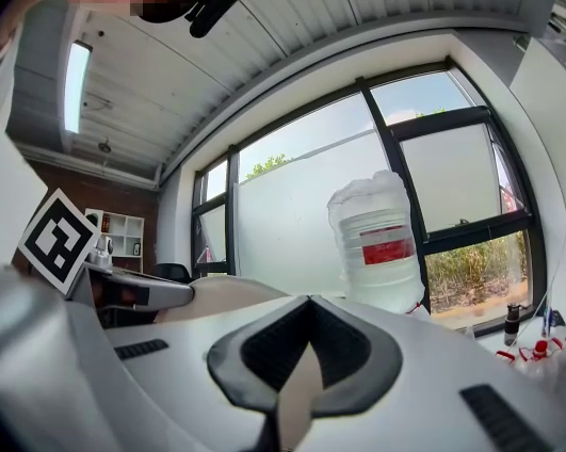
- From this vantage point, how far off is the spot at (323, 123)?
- Approximately 128.5 cm.
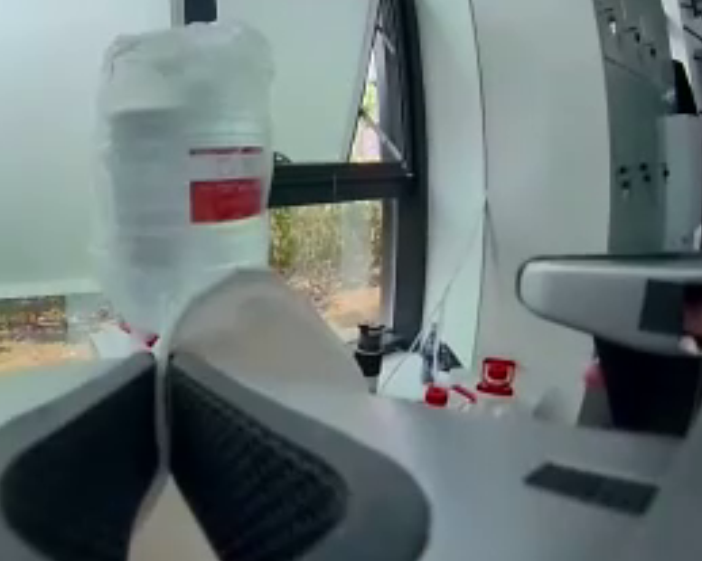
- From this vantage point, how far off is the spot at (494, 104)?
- Approximately 136.1 cm.
